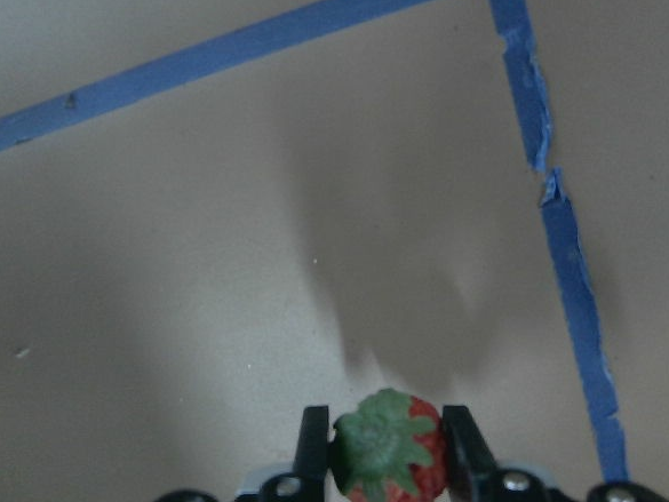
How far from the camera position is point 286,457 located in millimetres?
187

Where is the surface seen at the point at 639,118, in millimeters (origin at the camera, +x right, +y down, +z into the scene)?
(90, -39, 154)

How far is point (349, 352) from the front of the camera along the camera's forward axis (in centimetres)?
17.7

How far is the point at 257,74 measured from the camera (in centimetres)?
16.3

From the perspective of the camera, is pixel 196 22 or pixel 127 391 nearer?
pixel 196 22

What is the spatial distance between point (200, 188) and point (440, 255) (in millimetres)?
80

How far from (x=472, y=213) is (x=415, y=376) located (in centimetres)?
5.7

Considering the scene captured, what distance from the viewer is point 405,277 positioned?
0.17m

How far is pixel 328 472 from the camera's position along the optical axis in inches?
5.34

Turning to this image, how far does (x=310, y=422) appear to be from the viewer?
0.483 feet

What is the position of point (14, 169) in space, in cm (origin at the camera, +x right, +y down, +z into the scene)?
(-10.7, -2.7, 17.8)

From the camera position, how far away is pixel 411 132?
0.530 feet

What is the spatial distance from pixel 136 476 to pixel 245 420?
0.158 feet

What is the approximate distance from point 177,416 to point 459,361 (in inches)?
3.93

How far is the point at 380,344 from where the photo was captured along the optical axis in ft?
0.57

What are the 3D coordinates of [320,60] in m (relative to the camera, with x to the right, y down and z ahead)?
(-0.004, -0.058, 0.160)

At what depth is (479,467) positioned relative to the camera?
121 mm

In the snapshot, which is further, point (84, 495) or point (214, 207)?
point (84, 495)

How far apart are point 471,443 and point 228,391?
0.09m

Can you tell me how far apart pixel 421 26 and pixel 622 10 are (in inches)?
2.25

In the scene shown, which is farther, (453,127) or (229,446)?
(229,446)
